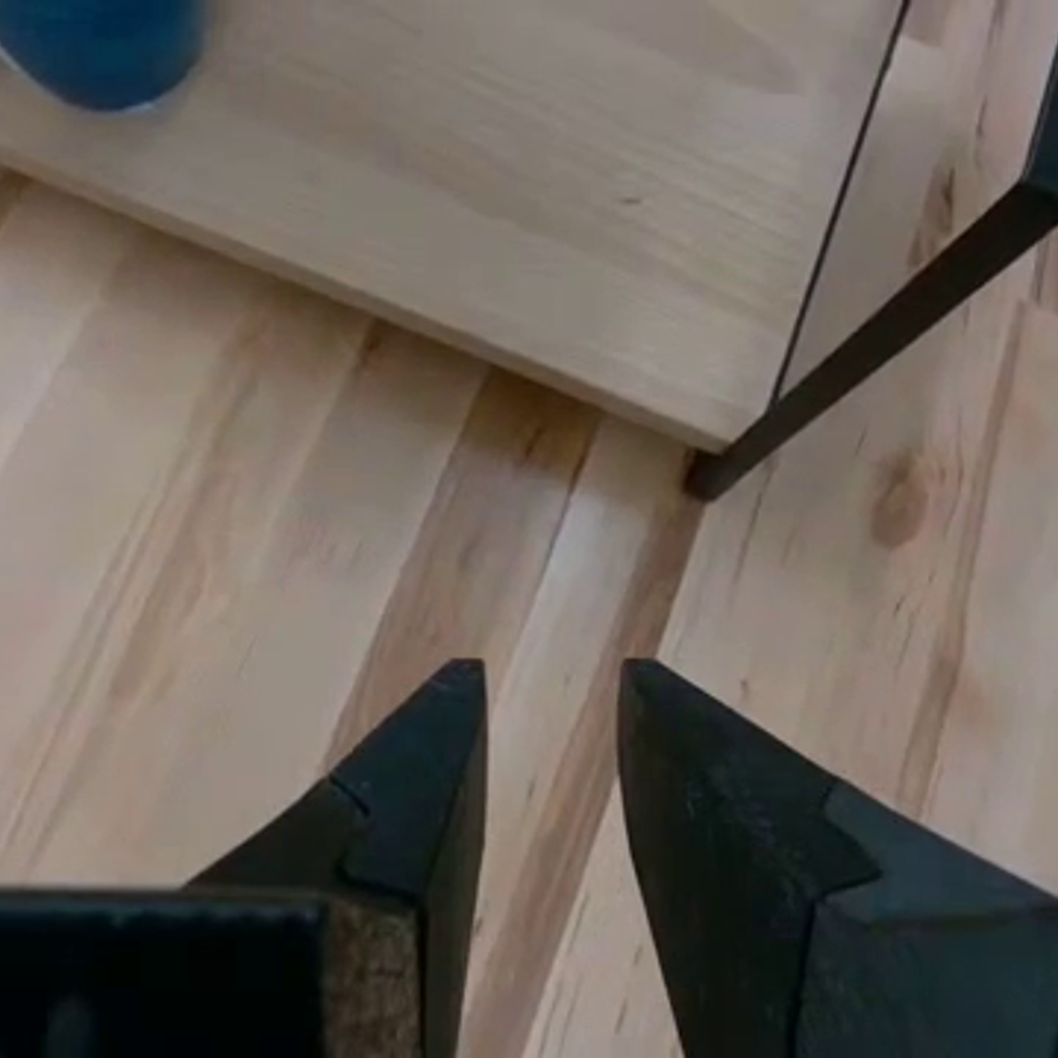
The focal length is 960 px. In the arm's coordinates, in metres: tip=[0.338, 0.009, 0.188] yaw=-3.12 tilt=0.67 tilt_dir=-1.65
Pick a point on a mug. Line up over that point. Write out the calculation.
Mug: at (107, 54)
Spot straight below the gripper: (465, 799)
Offset right in the image ≈ -0.108 m
Offset up in the image ≈ 0.201 m
Image right, in the arm's axes = (cos(yaw), sin(yaw)) = (cos(-3.12), sin(-3.12)) = (-1.000, -0.022)
Image up, in the arm's axes = (-sin(yaw), cos(yaw)) = (0.022, -1.000)
Move = offset right × image right + offset up × image up = -0.108 × (-1.000, -0.022) + 0.201 × (0.022, -1.000) = (0.112, -0.199) m
Goal = tip + move = (0.338, 0.009) + (0.112, -0.199) = (0.450, -0.190) m
Distance to move = √(0.112² + (-0.199)²) = 0.228 m
Lined up before moving (within 0.02 m)? 0.228 ≥ 0.02, so no
